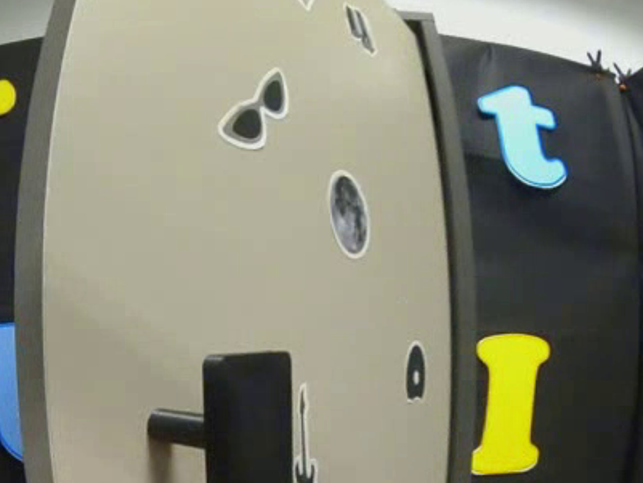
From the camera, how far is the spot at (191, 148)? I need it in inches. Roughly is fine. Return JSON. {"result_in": 6}
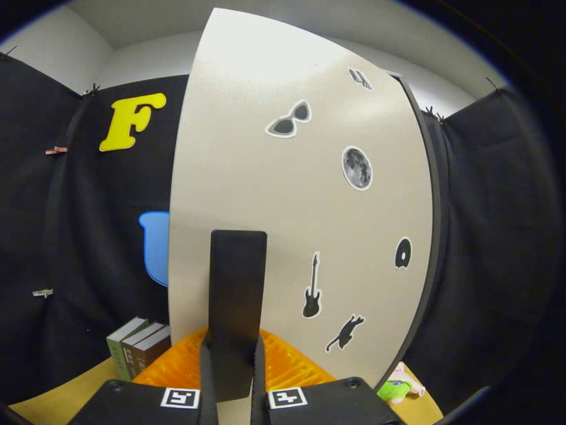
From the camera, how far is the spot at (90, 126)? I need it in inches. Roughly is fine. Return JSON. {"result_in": 23}
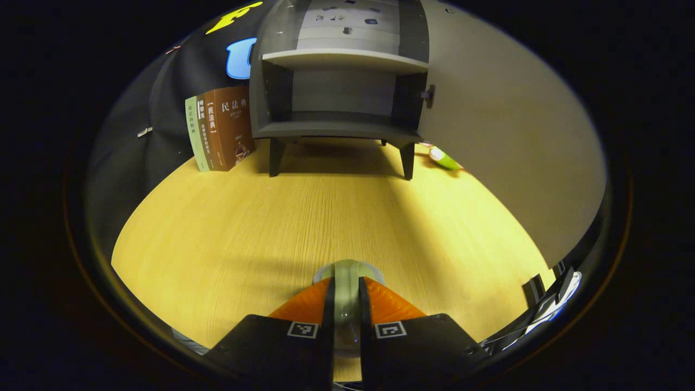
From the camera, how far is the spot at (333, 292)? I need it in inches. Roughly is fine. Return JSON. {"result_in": 4}
